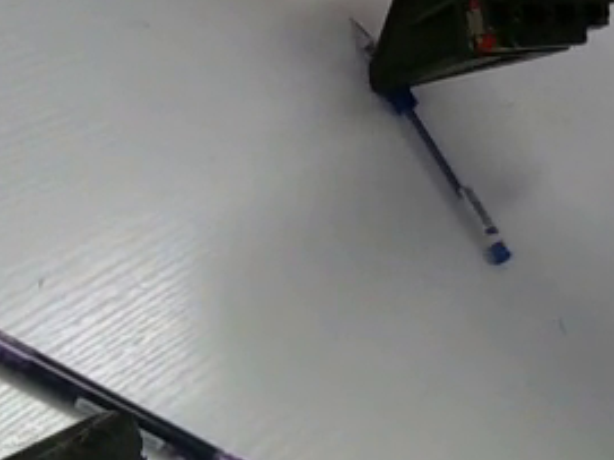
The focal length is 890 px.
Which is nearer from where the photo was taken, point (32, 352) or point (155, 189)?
point (32, 352)

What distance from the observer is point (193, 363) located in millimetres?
305

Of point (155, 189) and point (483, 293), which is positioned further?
point (483, 293)

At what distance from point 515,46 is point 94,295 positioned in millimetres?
172

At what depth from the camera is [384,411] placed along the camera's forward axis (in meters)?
0.318

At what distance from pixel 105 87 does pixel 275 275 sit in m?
0.098

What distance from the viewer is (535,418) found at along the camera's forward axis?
1.111 ft

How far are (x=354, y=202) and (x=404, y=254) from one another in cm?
3.0

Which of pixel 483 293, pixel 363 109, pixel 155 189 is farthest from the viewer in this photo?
pixel 363 109

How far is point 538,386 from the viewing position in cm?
34.8

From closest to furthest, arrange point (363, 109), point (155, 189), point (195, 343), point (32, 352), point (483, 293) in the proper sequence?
point (32, 352)
point (195, 343)
point (155, 189)
point (483, 293)
point (363, 109)

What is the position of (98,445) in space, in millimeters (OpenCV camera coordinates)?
(-31, 33, 136)

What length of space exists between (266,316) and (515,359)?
4.11 inches

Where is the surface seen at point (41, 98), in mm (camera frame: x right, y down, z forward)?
(-95, -46, 346)

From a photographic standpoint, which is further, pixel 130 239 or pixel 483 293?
pixel 483 293

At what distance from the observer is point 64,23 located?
0.369 meters

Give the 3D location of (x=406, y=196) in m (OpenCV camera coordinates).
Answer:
(0.043, -0.014, 0.381)

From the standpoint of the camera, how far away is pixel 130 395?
29.2cm

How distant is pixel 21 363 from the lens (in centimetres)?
28.1

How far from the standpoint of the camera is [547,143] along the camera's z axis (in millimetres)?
433

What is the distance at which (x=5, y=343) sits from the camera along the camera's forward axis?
0.282 meters

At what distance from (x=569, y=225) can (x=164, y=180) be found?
18.6 centimetres

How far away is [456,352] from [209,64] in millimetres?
156
